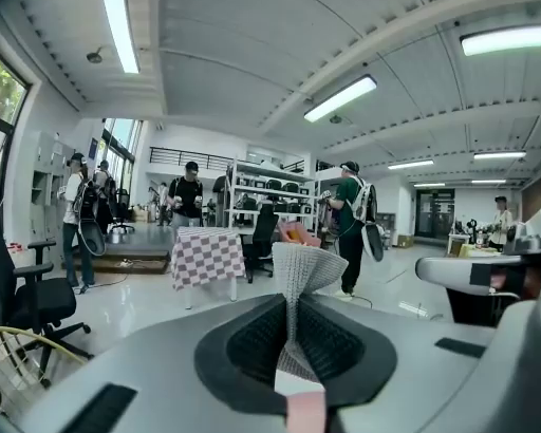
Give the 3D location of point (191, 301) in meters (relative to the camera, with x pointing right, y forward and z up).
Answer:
(-0.858, 1.540, -0.908)

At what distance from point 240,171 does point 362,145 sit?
267.4 cm

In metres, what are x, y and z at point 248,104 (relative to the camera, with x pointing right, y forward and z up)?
(-0.405, 2.401, 1.915)

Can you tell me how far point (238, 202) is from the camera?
2.888 metres

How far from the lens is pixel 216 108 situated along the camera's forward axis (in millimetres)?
2524

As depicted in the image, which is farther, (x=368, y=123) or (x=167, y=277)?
(x=368, y=123)

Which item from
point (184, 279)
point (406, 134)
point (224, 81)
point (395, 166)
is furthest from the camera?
point (395, 166)

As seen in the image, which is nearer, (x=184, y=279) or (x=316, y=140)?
(x=184, y=279)

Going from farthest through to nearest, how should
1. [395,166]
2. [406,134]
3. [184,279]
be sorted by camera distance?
[395,166] → [406,134] → [184,279]

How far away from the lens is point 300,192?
11.050 ft

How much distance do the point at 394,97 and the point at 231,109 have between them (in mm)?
2670

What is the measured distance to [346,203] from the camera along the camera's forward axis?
1.641 meters

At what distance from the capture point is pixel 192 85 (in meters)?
1.891

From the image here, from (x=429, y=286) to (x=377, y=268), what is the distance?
3.337 feet

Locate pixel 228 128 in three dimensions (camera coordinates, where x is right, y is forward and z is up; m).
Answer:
(-0.842, 2.875, 1.717)

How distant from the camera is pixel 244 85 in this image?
193.7cm

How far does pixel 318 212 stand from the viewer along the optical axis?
3370 millimetres

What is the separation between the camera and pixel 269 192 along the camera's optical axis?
2914 mm

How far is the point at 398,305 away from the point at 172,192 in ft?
10.663

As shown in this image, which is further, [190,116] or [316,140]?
[316,140]

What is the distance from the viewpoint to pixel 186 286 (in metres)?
1.354

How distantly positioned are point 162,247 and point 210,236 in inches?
78.52

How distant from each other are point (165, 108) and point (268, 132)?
2.056m
